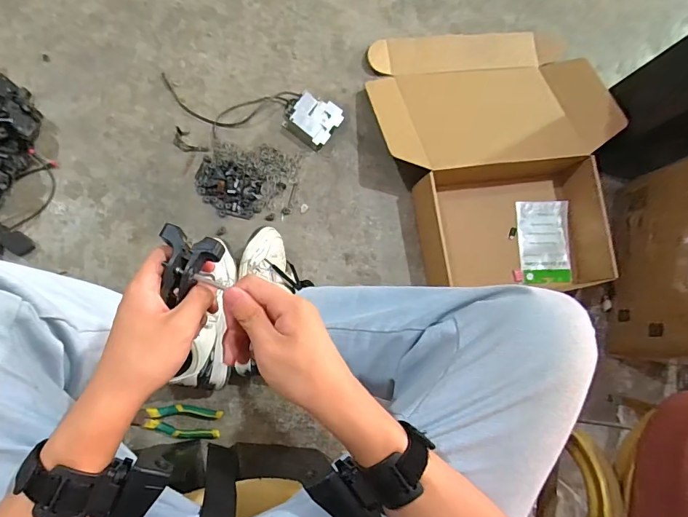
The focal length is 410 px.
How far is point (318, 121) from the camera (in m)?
0.804
